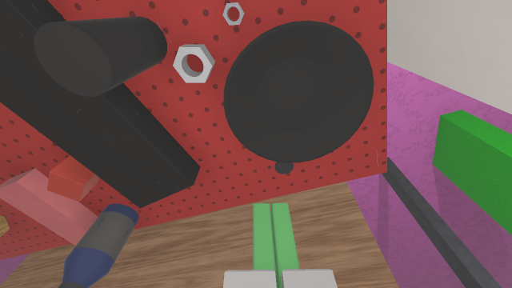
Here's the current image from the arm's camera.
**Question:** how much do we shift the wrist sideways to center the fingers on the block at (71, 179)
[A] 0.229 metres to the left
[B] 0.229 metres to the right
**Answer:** A

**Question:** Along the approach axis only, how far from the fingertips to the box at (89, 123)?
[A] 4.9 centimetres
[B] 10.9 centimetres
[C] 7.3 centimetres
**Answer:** B

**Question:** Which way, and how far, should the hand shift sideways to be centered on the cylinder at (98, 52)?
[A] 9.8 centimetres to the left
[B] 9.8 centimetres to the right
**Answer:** A

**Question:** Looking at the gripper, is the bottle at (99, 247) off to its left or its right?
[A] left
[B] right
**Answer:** A

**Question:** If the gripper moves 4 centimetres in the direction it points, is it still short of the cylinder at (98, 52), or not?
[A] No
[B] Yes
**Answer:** B

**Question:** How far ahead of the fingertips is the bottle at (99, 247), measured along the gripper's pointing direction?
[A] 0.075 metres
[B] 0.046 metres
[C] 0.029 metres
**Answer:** A

